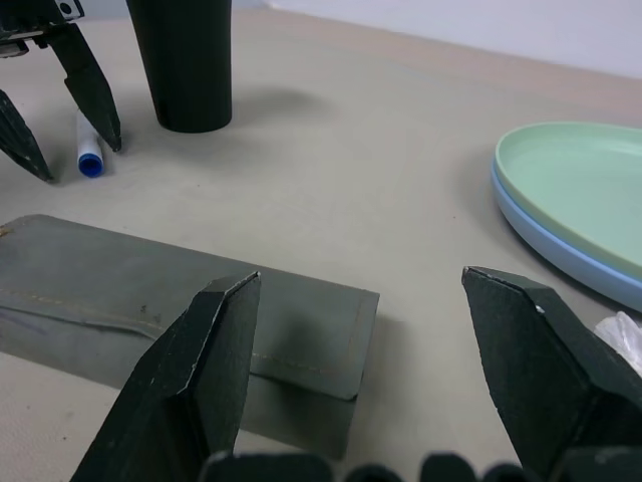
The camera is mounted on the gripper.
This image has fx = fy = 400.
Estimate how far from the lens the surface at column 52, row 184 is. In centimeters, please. 22.4 cm
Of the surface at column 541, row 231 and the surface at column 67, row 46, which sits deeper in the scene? the surface at column 67, row 46
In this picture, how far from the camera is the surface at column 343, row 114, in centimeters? 34.4 cm
